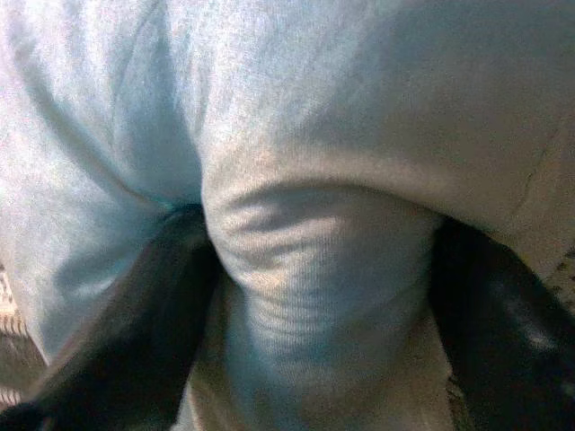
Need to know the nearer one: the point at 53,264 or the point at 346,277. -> the point at 346,277
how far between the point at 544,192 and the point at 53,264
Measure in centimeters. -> 10.8 centimetres
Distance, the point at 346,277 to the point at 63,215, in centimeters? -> 6.4 centimetres
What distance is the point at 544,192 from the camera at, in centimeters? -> 7.1 centimetres
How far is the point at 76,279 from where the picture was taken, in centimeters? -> 8.5 centimetres
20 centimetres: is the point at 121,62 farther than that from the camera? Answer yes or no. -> no
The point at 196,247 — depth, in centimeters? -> 7.5 centimetres
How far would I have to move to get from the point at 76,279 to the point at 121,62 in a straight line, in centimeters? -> 5.1 centimetres
